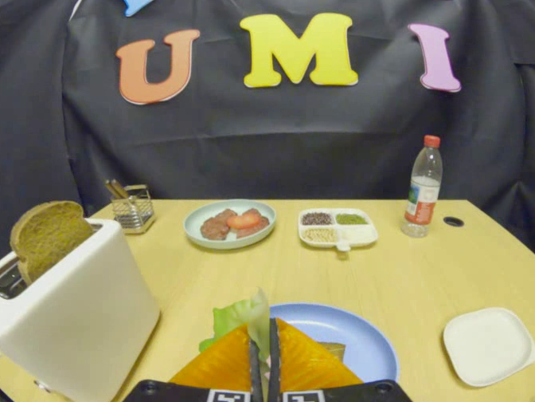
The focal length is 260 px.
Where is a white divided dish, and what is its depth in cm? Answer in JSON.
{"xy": [365, 234], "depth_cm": 48.8}
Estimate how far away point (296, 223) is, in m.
0.575
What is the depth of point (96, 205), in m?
0.847
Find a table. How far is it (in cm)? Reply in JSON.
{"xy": [396, 276], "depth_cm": 37.4}
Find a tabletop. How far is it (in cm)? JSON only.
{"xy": [453, 221], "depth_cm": 53.4}
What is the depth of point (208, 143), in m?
0.769
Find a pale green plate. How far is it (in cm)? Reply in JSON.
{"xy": [205, 214], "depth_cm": 59.4}
